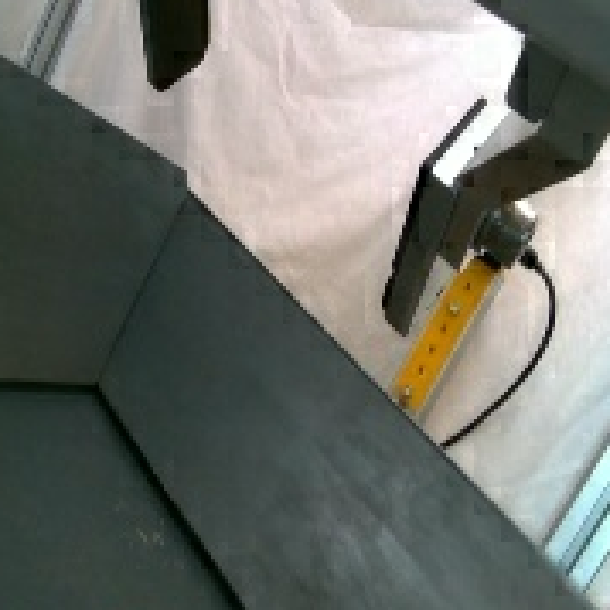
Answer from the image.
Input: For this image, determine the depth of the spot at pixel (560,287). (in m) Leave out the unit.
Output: 0.560
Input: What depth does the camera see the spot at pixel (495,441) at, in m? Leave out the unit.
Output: 0.567
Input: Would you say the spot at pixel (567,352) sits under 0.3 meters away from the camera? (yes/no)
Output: No
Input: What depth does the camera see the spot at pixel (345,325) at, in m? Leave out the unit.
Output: 0.614
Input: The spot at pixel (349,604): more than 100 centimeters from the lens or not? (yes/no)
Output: No
